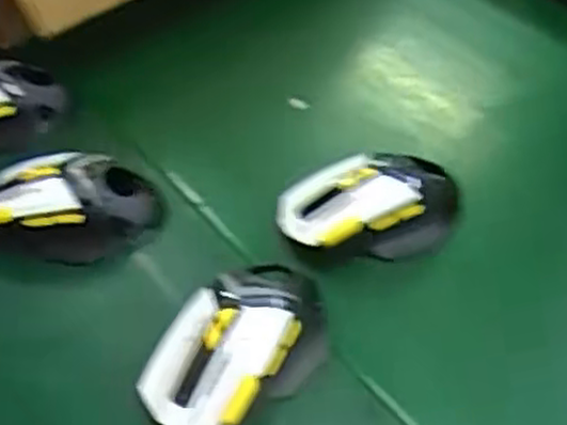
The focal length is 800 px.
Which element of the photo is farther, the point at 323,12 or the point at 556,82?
the point at 323,12

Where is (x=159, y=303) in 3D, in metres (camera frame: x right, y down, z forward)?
(-0.077, 0.057, 0.496)

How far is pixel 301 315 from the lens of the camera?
43.5 centimetres

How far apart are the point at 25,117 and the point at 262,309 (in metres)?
0.264

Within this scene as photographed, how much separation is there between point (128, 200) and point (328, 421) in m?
0.192

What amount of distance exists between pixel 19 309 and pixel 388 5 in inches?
18.11

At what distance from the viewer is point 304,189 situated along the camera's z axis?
510 mm

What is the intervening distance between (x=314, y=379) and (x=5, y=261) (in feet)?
0.696

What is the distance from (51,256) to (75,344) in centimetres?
5.7

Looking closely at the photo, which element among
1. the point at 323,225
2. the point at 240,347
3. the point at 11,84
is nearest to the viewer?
the point at 240,347

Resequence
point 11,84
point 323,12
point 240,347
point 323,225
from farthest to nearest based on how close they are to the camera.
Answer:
point 323,12 → point 11,84 → point 323,225 → point 240,347

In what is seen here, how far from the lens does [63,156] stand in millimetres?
517

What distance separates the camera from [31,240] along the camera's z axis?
49.9 cm

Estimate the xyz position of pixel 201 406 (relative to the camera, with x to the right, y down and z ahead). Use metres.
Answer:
(-0.041, 0.097, 0.400)

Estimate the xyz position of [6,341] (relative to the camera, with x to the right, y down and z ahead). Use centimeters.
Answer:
(-16.8, 7.8, 48.6)

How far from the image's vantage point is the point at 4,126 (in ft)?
1.900

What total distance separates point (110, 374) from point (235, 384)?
0.393ft

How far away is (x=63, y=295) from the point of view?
0.496m

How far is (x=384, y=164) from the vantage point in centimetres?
50.1

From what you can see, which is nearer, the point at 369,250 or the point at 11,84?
the point at 369,250

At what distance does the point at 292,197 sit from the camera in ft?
1.662

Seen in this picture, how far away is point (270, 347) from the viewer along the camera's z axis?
1.337 ft

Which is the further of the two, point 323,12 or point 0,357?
point 323,12
